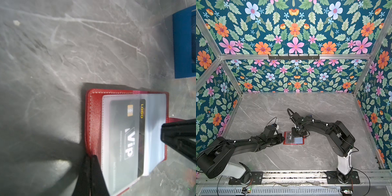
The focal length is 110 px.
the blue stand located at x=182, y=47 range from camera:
0.202 m.
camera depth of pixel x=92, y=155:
0.090 m.
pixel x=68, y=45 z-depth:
0.084 m.
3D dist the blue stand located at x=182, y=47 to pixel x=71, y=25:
0.208 m.
